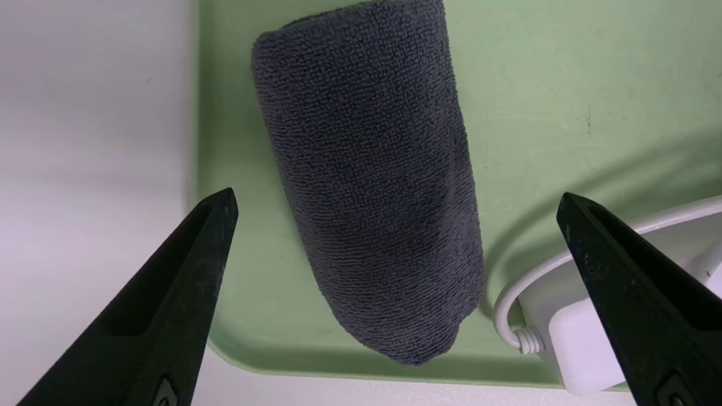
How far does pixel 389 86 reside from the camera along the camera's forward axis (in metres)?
0.12

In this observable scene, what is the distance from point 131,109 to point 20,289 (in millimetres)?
96

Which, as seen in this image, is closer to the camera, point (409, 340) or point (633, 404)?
point (409, 340)

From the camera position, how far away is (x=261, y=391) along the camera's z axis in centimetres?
20.9

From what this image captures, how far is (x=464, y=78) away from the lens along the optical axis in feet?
0.57

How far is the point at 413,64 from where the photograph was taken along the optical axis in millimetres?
127

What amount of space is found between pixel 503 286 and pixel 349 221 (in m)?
0.10

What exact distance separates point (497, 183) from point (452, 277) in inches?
2.24

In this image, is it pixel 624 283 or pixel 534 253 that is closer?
pixel 624 283

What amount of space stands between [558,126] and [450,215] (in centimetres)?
7.3

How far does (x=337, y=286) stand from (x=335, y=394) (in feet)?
0.30

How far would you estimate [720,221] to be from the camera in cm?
17.0

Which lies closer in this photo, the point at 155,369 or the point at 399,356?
the point at 155,369

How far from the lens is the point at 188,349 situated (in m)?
0.09

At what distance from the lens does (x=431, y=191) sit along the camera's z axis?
0.14m

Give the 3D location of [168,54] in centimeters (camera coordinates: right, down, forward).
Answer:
(-7.3, -5.6, 16.6)

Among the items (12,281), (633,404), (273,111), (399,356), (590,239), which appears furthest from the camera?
(633,404)

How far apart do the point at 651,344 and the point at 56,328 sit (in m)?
0.23

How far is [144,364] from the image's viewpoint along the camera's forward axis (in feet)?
0.22

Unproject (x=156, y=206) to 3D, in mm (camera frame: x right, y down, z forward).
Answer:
(-85, 1, 181)

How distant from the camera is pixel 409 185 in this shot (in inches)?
5.41

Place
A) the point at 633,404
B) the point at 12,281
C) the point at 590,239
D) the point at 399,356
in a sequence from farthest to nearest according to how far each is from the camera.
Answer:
the point at 633,404
the point at 12,281
the point at 399,356
the point at 590,239

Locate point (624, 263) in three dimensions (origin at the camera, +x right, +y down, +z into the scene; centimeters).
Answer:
(5.5, 1.2, 8.9)
